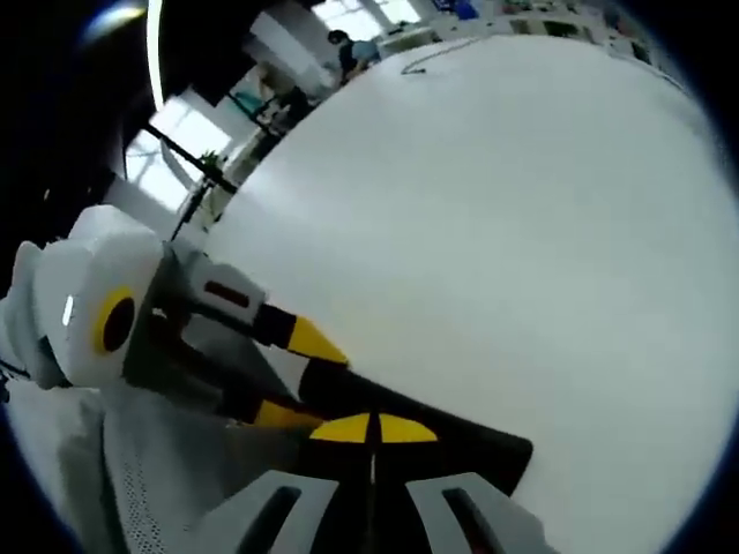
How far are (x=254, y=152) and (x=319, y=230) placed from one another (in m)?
1.975

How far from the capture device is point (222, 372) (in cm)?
11.2

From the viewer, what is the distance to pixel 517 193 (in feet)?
0.488

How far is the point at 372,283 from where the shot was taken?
18.4 centimetres

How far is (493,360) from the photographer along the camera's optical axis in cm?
11.7

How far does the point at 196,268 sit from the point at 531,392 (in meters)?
0.182

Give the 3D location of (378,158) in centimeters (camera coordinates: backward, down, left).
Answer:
(-26.6, -16.8, -0.8)

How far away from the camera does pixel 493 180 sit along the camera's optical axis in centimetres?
16.5

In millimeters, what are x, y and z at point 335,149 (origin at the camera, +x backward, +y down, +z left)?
(-353, -244, 60)

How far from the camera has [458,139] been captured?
20.9 centimetres

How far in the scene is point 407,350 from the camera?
0.147 metres

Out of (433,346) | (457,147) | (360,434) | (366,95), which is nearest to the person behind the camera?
(360,434)

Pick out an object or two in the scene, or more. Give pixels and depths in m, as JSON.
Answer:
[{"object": "remote", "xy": [462, 439], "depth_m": 0.093}]

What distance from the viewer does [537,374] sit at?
0.101 meters

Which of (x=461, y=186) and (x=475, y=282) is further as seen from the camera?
(x=461, y=186)

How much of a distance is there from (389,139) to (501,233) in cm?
22.2

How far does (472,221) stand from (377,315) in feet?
0.321

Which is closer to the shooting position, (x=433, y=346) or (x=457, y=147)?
(x=433, y=346)
